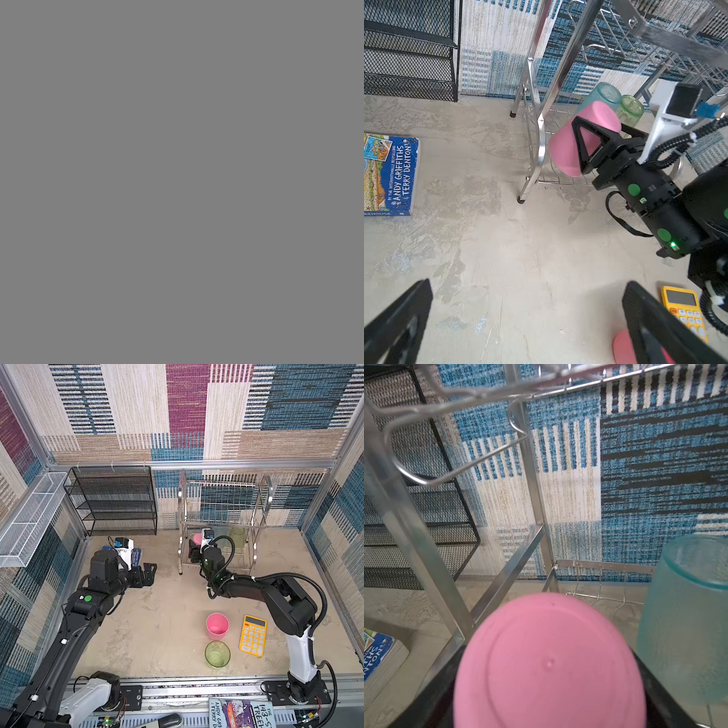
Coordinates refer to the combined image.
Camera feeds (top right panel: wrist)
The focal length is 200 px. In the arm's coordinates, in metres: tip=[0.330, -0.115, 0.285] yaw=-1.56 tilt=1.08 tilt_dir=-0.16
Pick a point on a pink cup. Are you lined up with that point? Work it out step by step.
Pink cup: pixel (561, 151)
Spot straight below the gripper: (471, 314)
Offset right in the image ≈ 0.105 m
Offset up in the image ≈ 0.208 m
Image right, in the arm's axes = (cos(yaw), sin(yaw)) = (cos(-1.56), sin(-1.56)) = (0.011, -1.000)
Image up, in the arm's axes = (-sin(yaw), cos(yaw)) = (1.000, 0.011)
Move = offset right * image right + offset up * image up = 0.105 * (0.011, -1.000) + 0.208 * (1.000, 0.011) = (0.209, -0.103) m
Target = tip + move = (0.330, -0.115) + (0.209, -0.103) = (0.539, -0.218) m
Length of the move = sqrt(0.209^2 + (-0.103)^2) = 0.233 m
Lined up (within 0.02 m)? 0.233 >= 0.02, so no
